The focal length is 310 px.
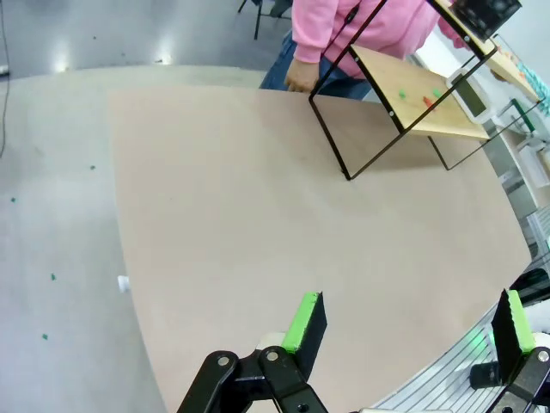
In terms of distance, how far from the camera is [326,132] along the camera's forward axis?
61.8 centimetres

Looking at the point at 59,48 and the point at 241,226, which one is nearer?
the point at 241,226

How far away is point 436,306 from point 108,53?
193.1 centimetres

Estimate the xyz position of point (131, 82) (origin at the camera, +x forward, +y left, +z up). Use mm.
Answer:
(1421, 809, 755)

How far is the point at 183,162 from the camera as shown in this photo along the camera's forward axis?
1.503 ft

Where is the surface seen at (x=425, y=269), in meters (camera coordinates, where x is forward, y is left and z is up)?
(0.591, -0.299, -0.098)

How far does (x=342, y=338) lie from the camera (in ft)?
1.474

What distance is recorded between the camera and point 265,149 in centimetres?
53.6

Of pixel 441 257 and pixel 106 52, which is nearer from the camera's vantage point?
pixel 441 257

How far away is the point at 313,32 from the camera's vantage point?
565 mm

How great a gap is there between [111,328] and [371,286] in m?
0.920

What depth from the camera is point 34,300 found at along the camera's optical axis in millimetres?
828

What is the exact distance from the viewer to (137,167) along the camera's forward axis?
1.342 ft

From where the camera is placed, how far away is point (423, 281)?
0.574 metres

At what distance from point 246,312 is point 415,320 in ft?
1.072

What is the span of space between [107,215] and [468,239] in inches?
49.27

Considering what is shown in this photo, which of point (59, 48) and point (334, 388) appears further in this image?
point (59, 48)
